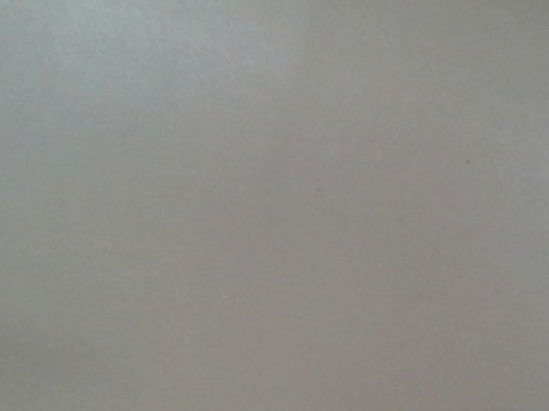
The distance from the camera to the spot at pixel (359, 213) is 0.584 m.
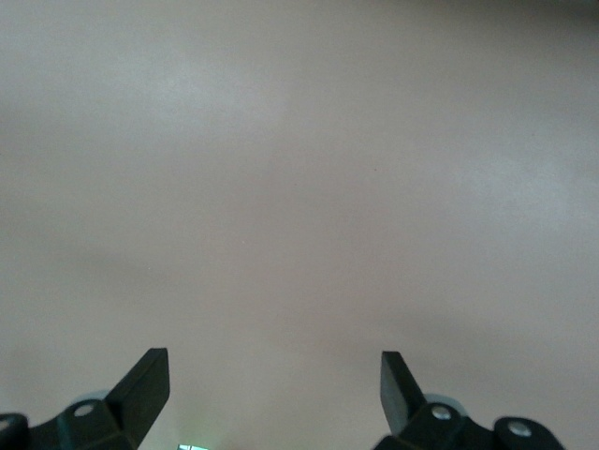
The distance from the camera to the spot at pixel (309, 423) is 0.626 m.
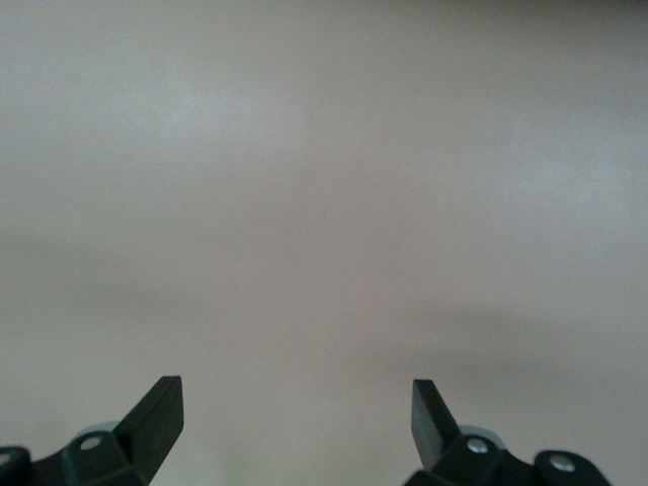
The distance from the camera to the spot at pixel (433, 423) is 0.117 m.
